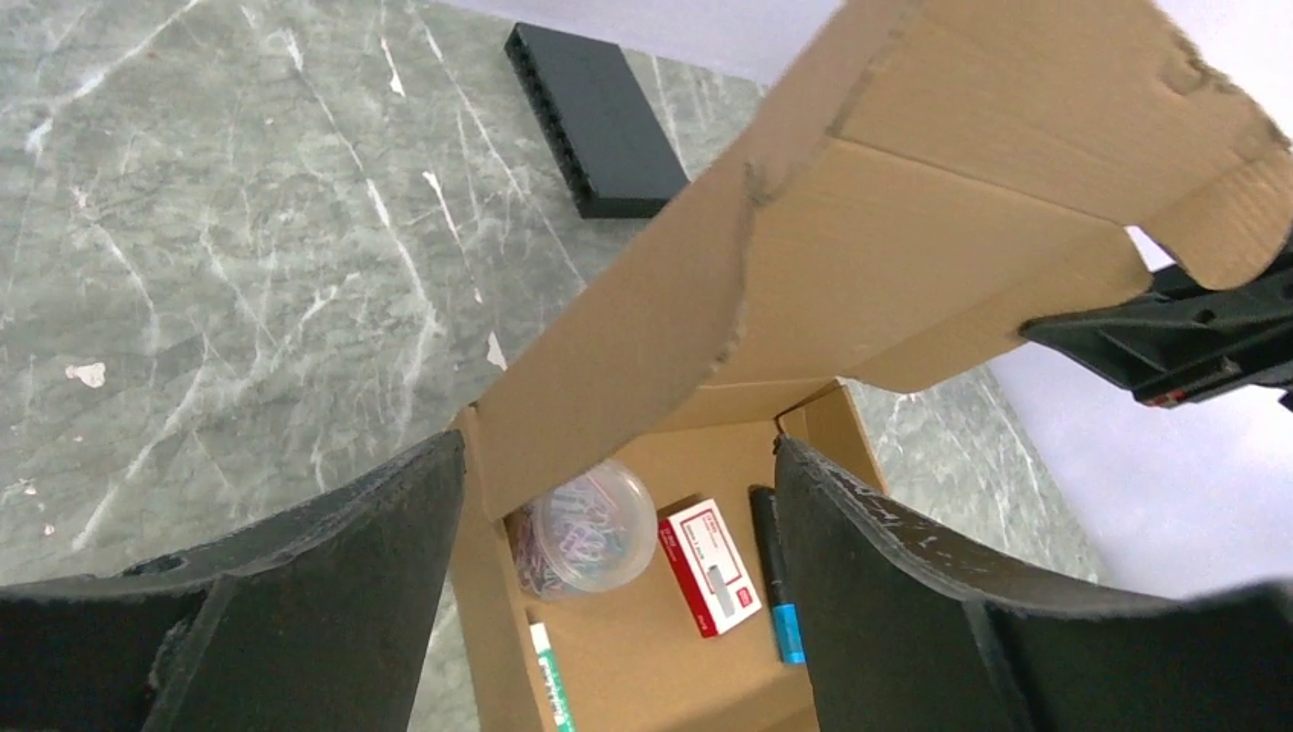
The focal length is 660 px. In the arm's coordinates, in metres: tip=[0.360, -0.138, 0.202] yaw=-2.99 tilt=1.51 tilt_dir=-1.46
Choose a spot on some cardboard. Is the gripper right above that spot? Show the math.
Cardboard: at (976, 133)
Spot straight below the gripper: (387, 622)
Error right in the image ≈ 0.075 m
Error up in the image ≈ 0.096 m
Image right, in the arm's axes = (cos(yaw), sin(yaw)) = (cos(-2.99), sin(-2.99)) = (-0.989, -0.151)
Image up, in the arm's axes = (-sin(yaw), cos(yaw)) = (0.151, -0.989)
Move = error right × image right + error up × image up = 0.075 × (-0.989, -0.151) + 0.096 × (0.151, -0.989) = (-0.060, -0.106) m
New position = tip + move = (0.360, -0.138) + (-0.060, -0.106) = (0.300, -0.244) m
Length of the move = √((-0.060)² + (-0.106)²) = 0.122 m
Lined up (within 0.02 m)? 0.122 ≥ 0.02, so no
